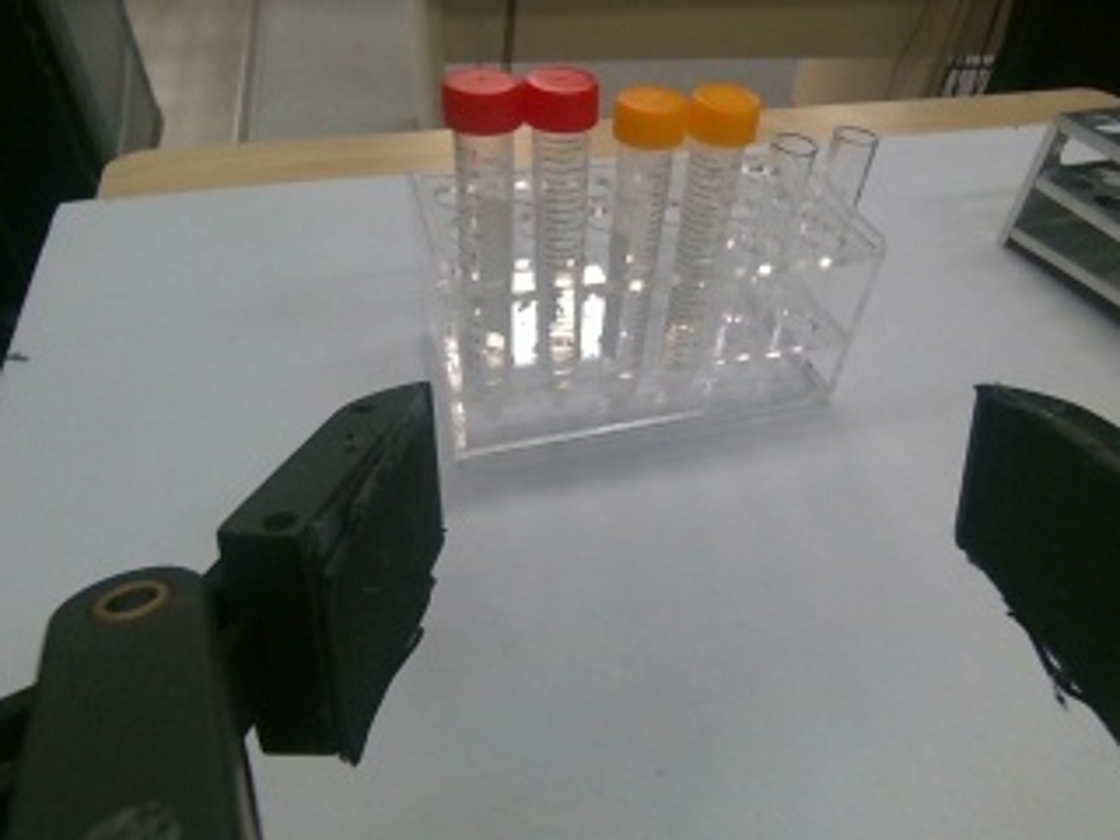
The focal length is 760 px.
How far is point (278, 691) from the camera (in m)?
0.068
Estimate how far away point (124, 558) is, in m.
0.231
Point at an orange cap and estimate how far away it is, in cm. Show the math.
Pixel: (722, 103)
Edge pixels: (691, 115), (757, 115)
Size in pixels = 757 - 691 = 66 px
Real size ~ 1.9 cm
Distance = focal length * real size / size in pixels = 760 * 1.9 / 66 = 21.9 cm
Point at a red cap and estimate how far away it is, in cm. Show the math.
Pixel: (481, 92)
Edge pixels: (442, 101), (519, 101)
Size in pixels = 519 - 442 = 77 px
Real size ~ 2.0 cm
Distance = focal length * real size / size in pixels = 760 * 2.0 / 77 = 19.7 cm
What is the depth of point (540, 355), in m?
0.263
